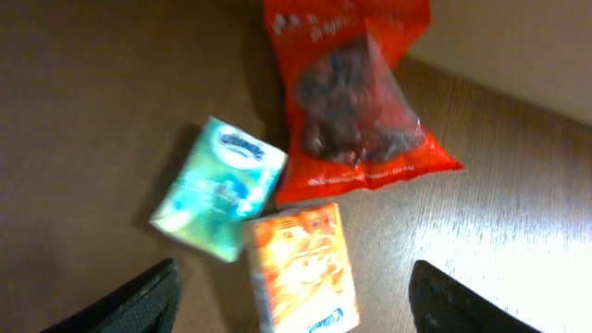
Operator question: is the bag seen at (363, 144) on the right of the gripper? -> Yep
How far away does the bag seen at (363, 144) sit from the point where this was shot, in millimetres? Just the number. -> 178
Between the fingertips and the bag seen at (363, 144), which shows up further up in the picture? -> The bag seen at (363, 144)
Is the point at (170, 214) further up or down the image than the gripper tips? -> Up
